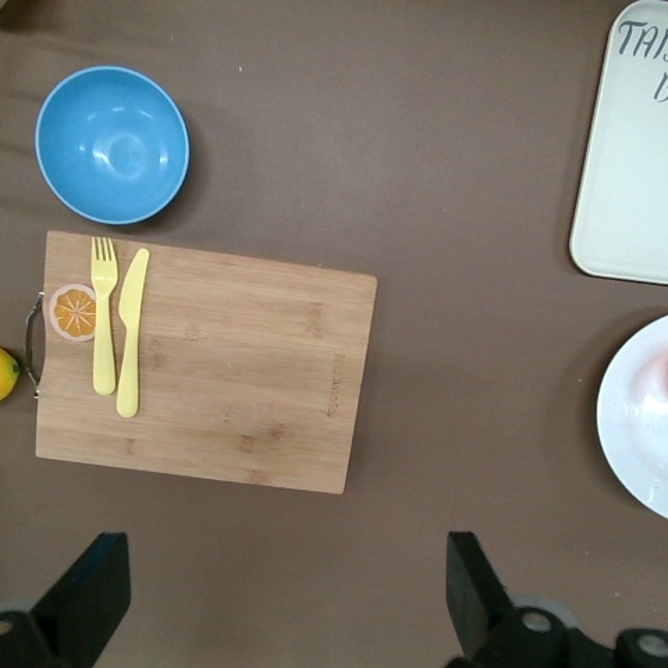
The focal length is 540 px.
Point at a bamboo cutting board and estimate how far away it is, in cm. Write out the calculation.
Position in the image: (255, 344)
Edges: (47, 343), (360, 387)
Apparent size = √((360 - 47)² + (387 - 343)²) = 316 px
Physical size ≈ 32.1 cm
Distance = focal length × physical size / apparent size = 540 × 32.1 / 316 = 54.9 cm
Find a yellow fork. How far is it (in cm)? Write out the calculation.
Position in the image: (103, 263)
Edges: (104, 238), (104, 394)
Apparent size = 394 - 238 = 156 px
Physical size ≈ 15.7 cm
Distance = focal length × physical size / apparent size = 540 × 15.7 / 156 = 54.3 cm
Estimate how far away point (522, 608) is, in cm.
11.2
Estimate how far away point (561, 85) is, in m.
0.53
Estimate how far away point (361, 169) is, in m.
0.54
